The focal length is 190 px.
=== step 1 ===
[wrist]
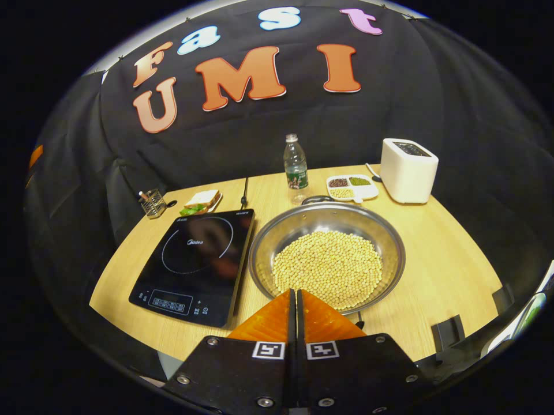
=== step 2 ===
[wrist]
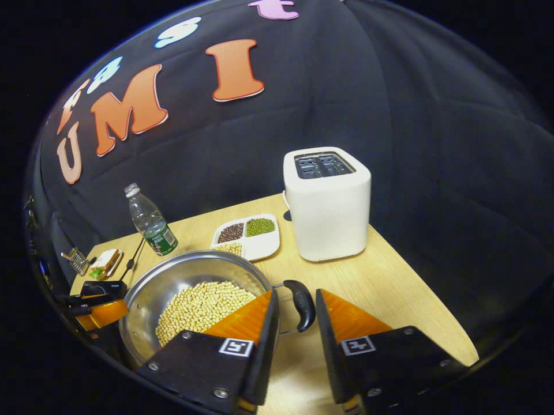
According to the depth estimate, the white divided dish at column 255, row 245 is 0.332 m from the camera.
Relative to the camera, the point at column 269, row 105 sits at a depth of 0.442 m.
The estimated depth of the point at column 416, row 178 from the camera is 0.462 m.
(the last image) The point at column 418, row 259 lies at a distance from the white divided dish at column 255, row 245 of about 0.612 m.
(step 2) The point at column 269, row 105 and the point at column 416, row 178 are 0.522 m apart.
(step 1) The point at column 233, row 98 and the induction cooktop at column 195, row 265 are 0.636 m apart.
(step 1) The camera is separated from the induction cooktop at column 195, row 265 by 0.315 m.
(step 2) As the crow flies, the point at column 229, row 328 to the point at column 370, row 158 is 0.647 m.
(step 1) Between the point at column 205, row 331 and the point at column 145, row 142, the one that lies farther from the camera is the point at column 145, row 142.
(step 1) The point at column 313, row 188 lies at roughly 0.577 m from the camera.
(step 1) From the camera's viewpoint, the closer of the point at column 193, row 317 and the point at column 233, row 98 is the point at column 193, row 317.
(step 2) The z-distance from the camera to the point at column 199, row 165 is 0.502 m.
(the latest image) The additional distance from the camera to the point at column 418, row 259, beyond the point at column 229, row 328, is 0.432 m.
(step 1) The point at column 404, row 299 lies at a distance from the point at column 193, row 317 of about 0.337 m.
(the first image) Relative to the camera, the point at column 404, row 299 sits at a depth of 0.207 m.
